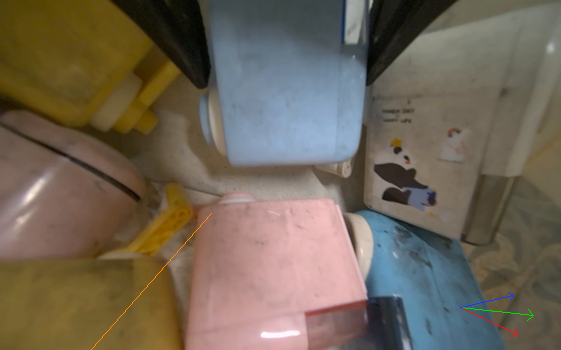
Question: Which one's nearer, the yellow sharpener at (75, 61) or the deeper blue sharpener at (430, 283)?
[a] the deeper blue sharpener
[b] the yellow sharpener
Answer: b

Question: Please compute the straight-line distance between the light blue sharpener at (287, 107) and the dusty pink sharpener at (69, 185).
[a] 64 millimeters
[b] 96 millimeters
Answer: b

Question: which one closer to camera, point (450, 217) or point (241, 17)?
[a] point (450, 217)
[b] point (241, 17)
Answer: b

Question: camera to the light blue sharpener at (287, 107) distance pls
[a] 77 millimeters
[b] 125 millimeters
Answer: a

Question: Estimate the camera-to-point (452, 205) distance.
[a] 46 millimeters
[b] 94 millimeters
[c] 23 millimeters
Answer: b

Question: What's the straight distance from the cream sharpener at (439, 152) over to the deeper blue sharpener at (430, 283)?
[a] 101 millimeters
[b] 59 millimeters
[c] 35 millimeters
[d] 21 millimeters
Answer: b

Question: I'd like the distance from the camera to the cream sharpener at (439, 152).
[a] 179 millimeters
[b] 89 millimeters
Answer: b

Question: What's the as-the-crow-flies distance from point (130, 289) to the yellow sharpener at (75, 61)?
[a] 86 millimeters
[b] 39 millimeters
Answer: a

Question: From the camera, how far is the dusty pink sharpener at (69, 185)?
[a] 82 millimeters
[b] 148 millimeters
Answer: a

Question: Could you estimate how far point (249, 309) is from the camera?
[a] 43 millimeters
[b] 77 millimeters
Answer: b

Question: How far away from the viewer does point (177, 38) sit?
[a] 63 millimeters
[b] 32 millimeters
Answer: a

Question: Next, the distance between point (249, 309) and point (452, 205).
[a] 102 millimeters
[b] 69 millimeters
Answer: a

